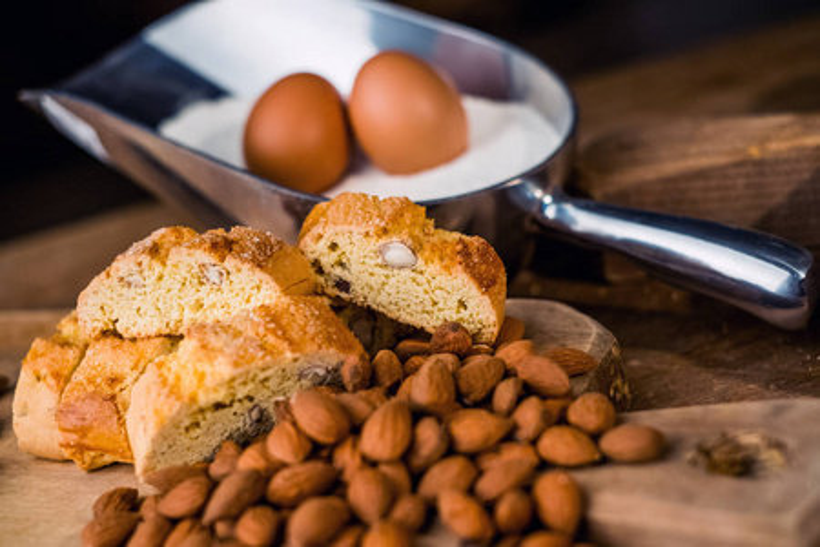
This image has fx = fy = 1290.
Please give distance of the brown egg at column 407, row 113 from the almond at column 301, row 482.
=> 18.5 cm
Please give distance of the surface at column 367, row 132 from the surface at column 467, row 77.
=> 9.5 cm
Please give distance of the surface at column 527, row 199 from the surface at column 427, row 431.
=> 12.5 cm
How far does the camera sit from the brown egg at column 407, row 113?
=> 51.1 cm
what depth is the almond at column 301, row 482 at
=> 37.8 cm
The surface at column 467, row 77 vs the surface at column 527, row 199: how much deeper into the scene is the first?
=> 12.0 cm
Can you see whether the surface at column 367, row 132 or the surface at column 427, row 431 is farther from the camera?
=> the surface at column 367, row 132
